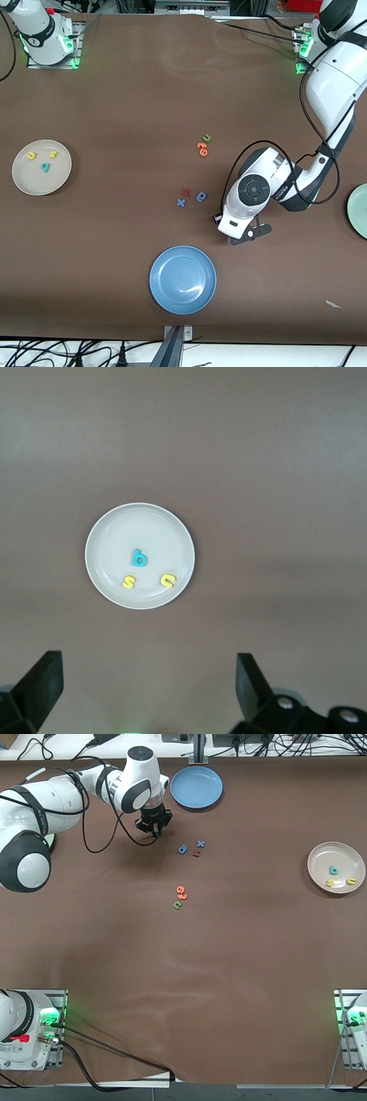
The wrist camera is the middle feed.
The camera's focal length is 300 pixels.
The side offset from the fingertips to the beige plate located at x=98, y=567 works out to 12.3 cm left.
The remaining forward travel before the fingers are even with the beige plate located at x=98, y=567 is 39.3 cm.
